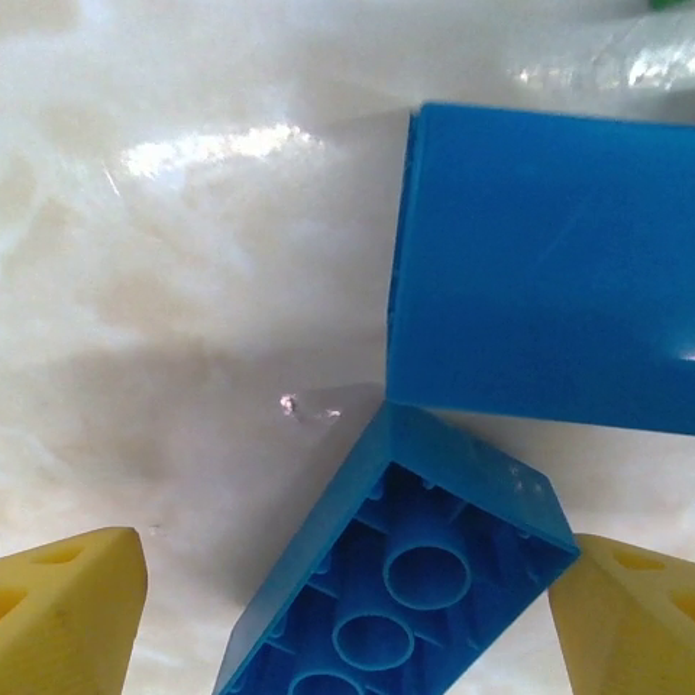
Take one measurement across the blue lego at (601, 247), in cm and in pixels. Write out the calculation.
Real size ≈ 3.1 cm
Edges: (584, 421), (615, 122)
Size in the image = √((615 − 584)² + (421 − 122)²) = 301 px
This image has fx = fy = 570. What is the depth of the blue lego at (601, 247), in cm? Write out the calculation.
Depth = focal length × real size ÷ size in the image = 570 × 3.1 ÷ 301 = 5.9 cm
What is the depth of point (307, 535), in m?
0.099
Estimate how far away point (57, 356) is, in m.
0.101
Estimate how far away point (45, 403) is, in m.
0.105
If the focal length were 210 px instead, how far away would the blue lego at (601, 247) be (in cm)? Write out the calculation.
Depth = focal length × real size ÷ size in the image = 210 × 3.1 ÷ 301 = 2.2 cm
